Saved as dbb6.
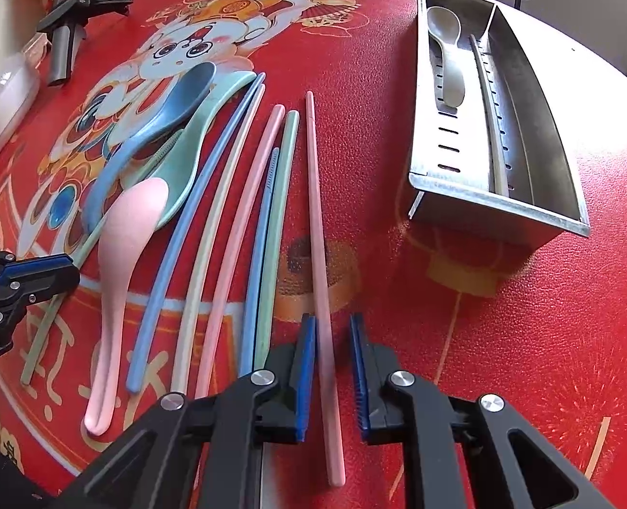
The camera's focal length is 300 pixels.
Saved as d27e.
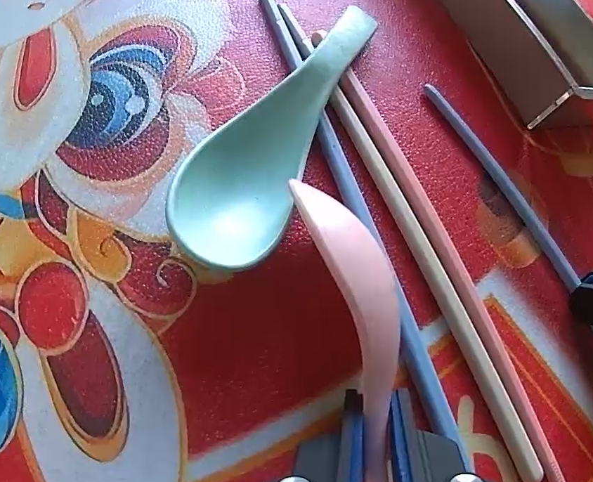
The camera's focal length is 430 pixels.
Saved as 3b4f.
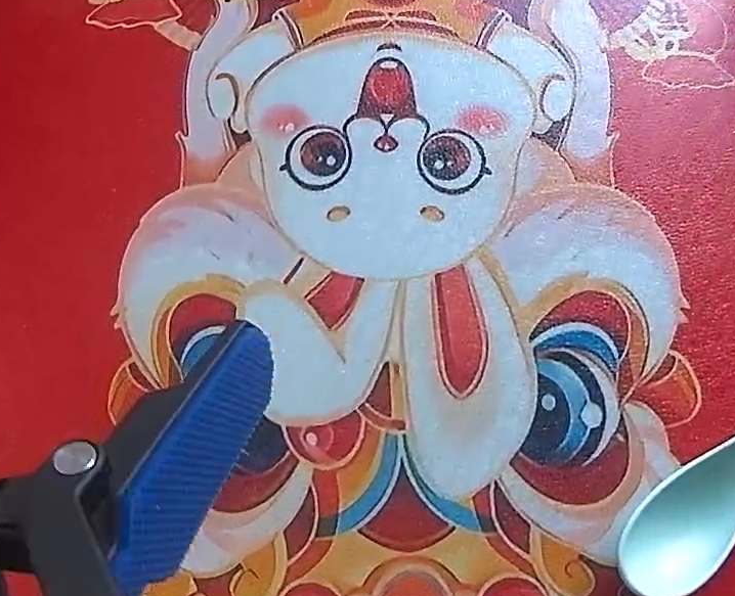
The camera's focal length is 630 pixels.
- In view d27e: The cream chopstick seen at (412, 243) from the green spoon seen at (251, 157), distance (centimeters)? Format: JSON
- {"answer_cm": 6.2}
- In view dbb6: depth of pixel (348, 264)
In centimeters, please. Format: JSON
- {"answer_cm": 14.2}
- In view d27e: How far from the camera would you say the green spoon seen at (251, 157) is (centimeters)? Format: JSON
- {"answer_cm": 13.3}
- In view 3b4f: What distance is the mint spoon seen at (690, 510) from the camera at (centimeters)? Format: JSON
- {"answer_cm": 18.4}
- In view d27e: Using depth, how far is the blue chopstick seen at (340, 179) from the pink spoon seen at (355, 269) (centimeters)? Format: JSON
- {"answer_cm": 5.3}
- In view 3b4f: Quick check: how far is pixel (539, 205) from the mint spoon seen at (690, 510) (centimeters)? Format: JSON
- {"answer_cm": 12.9}
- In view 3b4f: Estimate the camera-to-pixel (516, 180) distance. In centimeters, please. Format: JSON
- {"answer_cm": 24.3}
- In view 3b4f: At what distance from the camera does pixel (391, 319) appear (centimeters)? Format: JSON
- {"answer_cm": 22.9}
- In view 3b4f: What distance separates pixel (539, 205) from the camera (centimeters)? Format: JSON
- {"answer_cm": 23.8}
